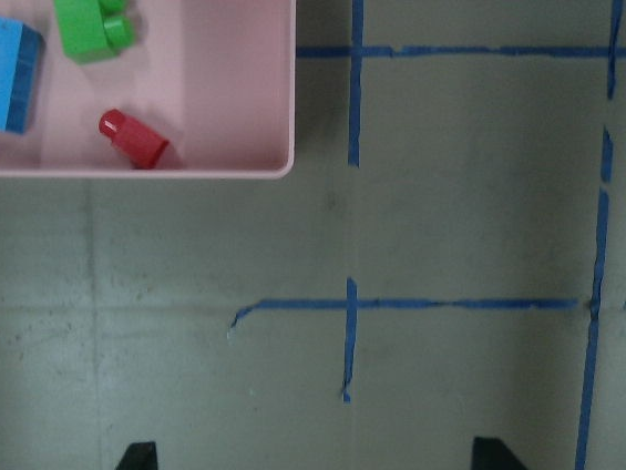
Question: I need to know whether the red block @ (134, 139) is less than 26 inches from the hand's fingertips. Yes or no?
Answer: Yes

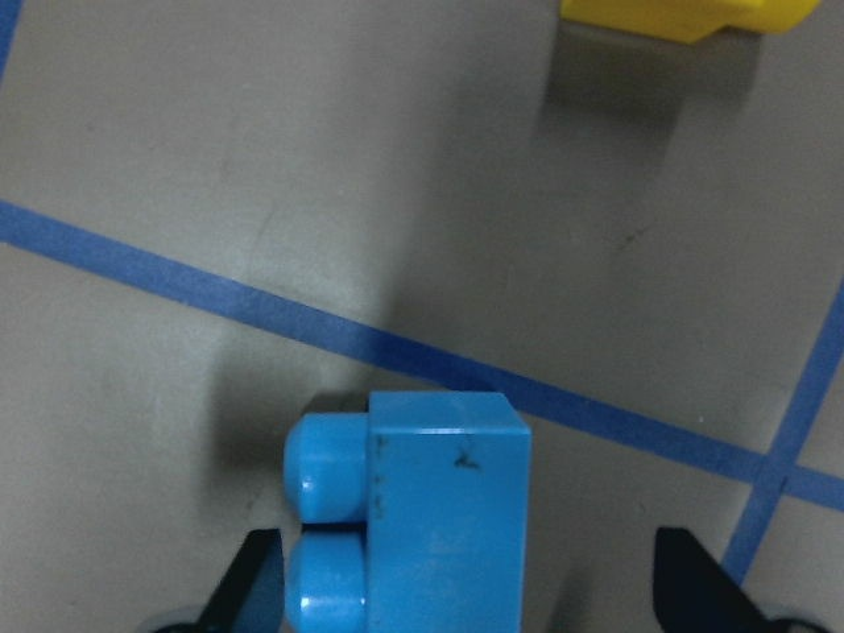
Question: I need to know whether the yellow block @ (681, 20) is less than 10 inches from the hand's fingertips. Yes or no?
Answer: Yes

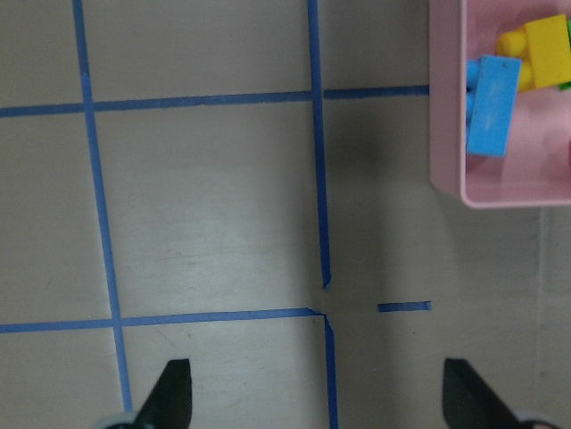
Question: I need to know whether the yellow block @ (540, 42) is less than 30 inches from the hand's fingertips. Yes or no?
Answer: Yes

